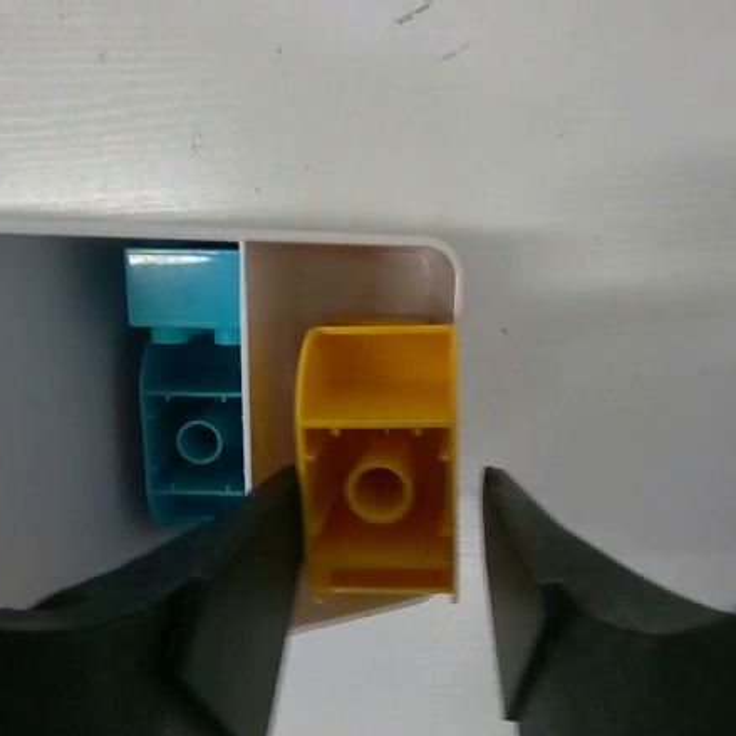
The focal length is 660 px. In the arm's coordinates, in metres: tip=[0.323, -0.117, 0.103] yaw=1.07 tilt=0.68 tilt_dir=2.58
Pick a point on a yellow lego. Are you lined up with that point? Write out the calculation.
Yellow lego: at (378, 404)
Where the gripper would land, going straight down: (391, 482)
Offset right in the picture ≈ -0.002 m
Offset up in the picture ≈ 0.021 m
Picture right, in the arm's axes = (cos(yaw), sin(yaw)) = (cos(1.07), sin(1.07)) = (0.480, 0.877)
Picture up, in the arm's axes = (-sin(yaw), cos(yaw)) = (-0.877, 0.480)
Move = offset right × picture right + offset up × picture up = -0.002 × (0.480, 0.877) + 0.021 × (-0.877, 0.480) = (-0.019, 0.008) m
New position = tip + move = (0.323, -0.117) + (-0.019, 0.008) = (0.304, -0.109) m
Distance to move = √((-0.019)² + 0.008²) = 0.021 m
Lined up (within 0.02 m)? 0.021 ≥ 0.02, so no
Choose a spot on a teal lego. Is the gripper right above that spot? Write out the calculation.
Teal lego: at (193, 421)
Where the gripper would land, going straight down: (391, 482)
Offset right in the picture ≈ -0.057 m
Offset up in the picture ≈ 0.004 m
Picture right, in the arm's axes = (cos(yaw), sin(yaw)) = (cos(1.07), sin(1.07)) = (0.480, 0.877)
Picture up, in the arm's axes = (-sin(yaw), cos(yaw)) = (-0.877, 0.480)
Move = offset right × picture right + offset up × picture up = -0.057 × (0.480, 0.877) + 0.004 × (-0.877, 0.480) = (-0.031, -0.048) m
New position = tip + move = (0.323, -0.117) + (-0.031, -0.048) = (0.292, -0.165) m
Distance to move = √((-0.031)² + (-0.048)²) = 0.057 m
Lined up (within 0.02 m)? 0.057 ≥ 0.02, so no
